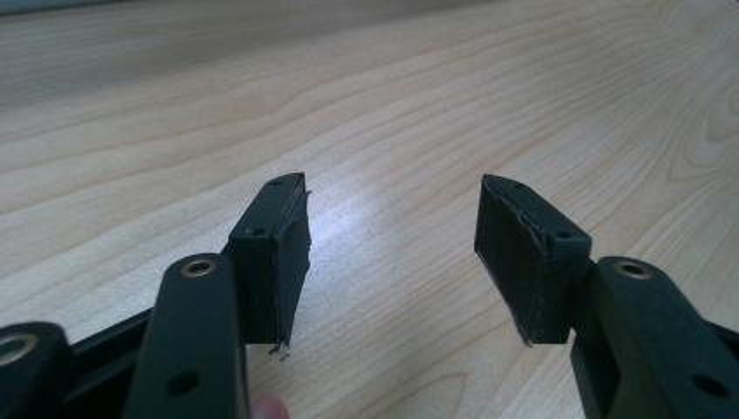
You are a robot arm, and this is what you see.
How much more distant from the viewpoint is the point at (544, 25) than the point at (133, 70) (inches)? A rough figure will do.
approx. 4in

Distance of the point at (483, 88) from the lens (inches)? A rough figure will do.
approx. 8in

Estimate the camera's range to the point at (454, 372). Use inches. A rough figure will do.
approx. 5in

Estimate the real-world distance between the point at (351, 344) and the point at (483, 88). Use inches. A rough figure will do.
approx. 6in

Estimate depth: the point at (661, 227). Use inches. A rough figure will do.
approx. 8in

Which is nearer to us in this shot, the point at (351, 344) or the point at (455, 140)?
the point at (351, 344)

